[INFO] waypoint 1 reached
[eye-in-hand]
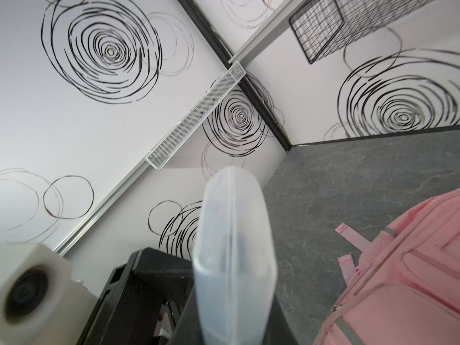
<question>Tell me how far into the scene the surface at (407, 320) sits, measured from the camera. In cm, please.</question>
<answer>Somewhere near 20.2cm.</answer>
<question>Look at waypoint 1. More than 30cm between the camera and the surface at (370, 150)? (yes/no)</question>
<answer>yes</answer>
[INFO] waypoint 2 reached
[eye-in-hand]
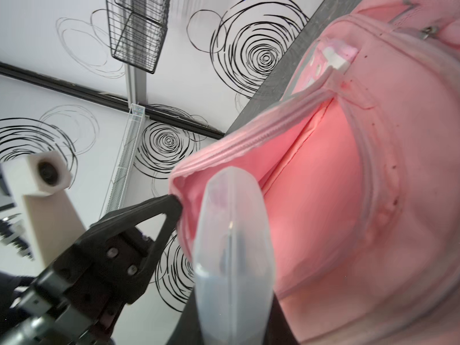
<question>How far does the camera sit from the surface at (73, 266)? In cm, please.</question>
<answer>Roughly 14.3cm.</answer>
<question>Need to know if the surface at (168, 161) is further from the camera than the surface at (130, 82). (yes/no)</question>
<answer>yes</answer>
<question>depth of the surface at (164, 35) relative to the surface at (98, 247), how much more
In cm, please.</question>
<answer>The surface at (164, 35) is 32.3cm farther back.</answer>
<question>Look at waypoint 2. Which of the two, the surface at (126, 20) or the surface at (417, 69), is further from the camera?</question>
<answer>I think the surface at (126, 20).</answer>
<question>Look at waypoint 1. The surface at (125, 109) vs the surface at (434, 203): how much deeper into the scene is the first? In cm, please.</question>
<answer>Just about 32.6cm.</answer>
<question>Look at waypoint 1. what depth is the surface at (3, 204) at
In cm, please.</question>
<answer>Close to 50.8cm.</answer>
